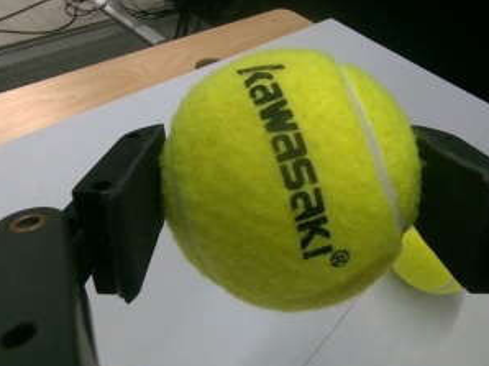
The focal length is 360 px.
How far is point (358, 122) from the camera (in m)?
0.06
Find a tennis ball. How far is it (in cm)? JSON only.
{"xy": [289, 161], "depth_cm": 6.0}
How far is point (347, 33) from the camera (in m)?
0.59
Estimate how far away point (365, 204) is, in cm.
6.3
